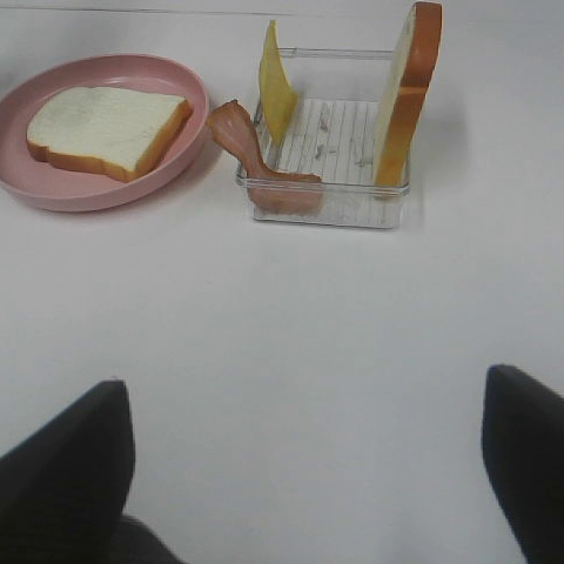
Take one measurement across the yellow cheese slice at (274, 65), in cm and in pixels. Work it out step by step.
True size: about 9.1 cm
Opposite edges: (268, 28), (285, 132)
Size in the image = sqrt((285 - 268)^2 + (132 - 28)^2) = 105 px
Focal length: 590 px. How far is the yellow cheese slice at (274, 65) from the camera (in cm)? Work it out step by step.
Distance = focal length * true size / size in the image = 590 * 9.1 / 105 = 51.1 cm
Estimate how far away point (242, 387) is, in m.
0.39
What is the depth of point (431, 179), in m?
0.50
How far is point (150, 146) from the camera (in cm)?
51.1
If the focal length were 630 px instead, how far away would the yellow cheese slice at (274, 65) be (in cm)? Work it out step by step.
Distance = focal length * true size / size in the image = 630 * 9.1 / 105 = 54.6 cm
